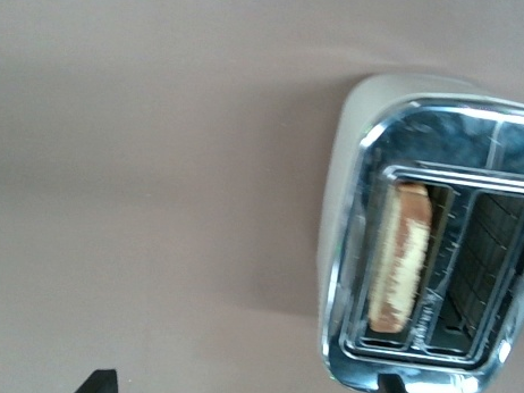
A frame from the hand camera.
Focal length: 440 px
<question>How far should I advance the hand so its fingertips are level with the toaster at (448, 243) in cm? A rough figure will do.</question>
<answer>around 15cm</answer>
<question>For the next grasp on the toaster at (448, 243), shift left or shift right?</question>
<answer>right</answer>
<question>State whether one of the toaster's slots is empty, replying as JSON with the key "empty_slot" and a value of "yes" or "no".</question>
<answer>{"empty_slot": "yes"}</answer>
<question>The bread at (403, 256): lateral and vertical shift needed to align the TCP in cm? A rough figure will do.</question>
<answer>9cm to the right / 2cm up</answer>
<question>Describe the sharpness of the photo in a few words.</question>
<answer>Slightly soft and blurry</answer>
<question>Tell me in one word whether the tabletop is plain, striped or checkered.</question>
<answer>Plain</answer>
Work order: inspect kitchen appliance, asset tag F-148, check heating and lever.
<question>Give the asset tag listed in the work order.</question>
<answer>Asset tag F-148</answer>
